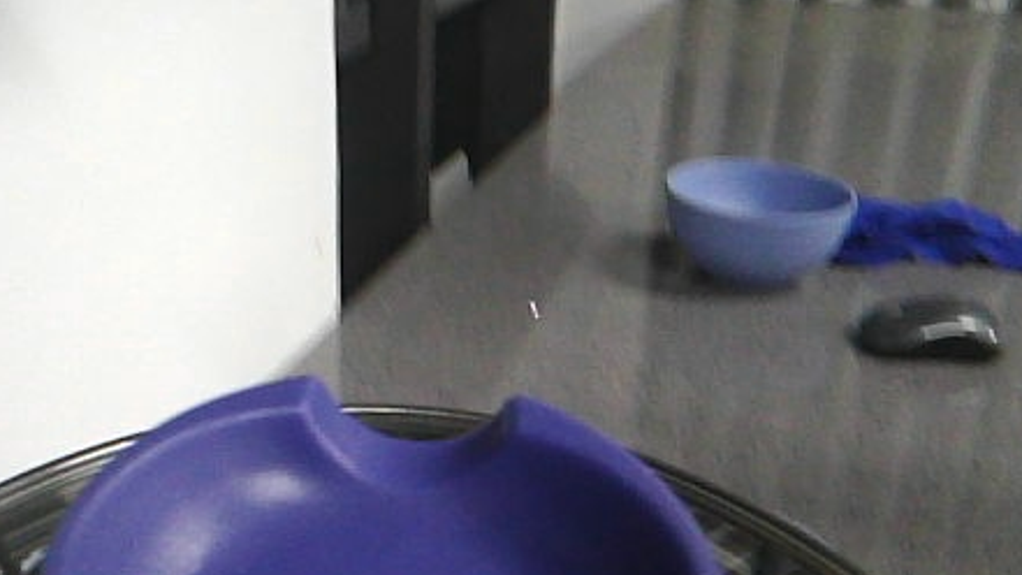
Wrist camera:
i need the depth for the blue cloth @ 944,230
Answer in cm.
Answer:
98.5 centimetres
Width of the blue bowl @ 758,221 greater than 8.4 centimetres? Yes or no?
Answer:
yes
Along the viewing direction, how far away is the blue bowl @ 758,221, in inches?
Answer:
34.2 inches
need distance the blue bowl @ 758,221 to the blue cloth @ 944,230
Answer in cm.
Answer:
22.8 centimetres
